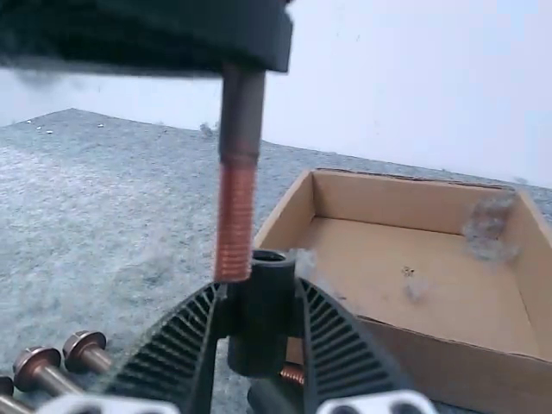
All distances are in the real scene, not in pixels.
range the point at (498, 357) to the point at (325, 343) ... 91 millimetres
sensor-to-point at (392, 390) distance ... 77 millimetres
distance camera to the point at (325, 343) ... 92 millimetres
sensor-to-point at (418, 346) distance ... 154 millimetres
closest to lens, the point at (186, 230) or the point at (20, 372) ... the point at (20, 372)
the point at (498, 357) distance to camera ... 145 millimetres
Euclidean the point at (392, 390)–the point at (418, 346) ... 85 millimetres
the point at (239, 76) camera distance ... 75 millimetres
